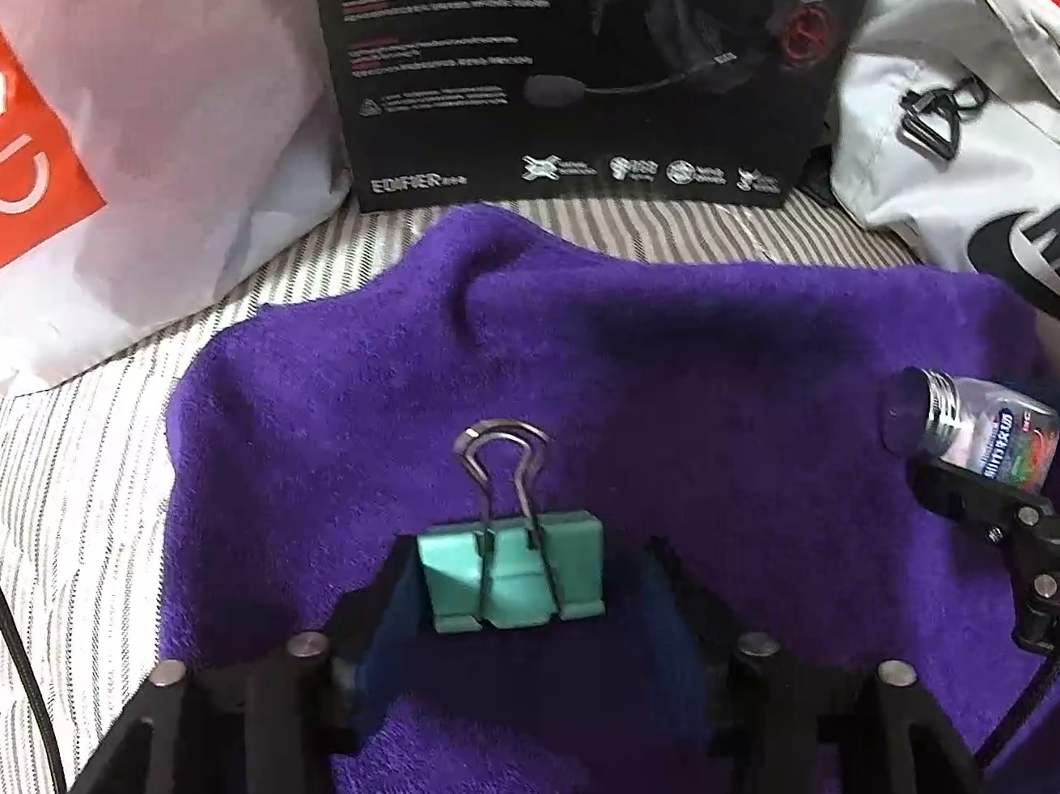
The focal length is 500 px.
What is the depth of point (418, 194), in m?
0.193
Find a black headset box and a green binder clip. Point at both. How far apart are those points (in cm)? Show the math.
Black headset box: at (532, 27), depth: about 13.2 cm
Green binder clip: at (527, 570), depth: about 10.9 cm
Difference in the image plane: about 17.1 cm
Depth difference = 13.2 - 10.9 = 2.3 cm
Distance = sqrt(difference in the image plane^2 + depth difference^2) = sqrt(17.1^2 + 2.3^2) = 17.3 cm
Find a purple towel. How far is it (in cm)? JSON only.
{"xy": [707, 403], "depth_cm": 14.7}
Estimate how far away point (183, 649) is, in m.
0.082
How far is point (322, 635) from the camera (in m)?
0.077
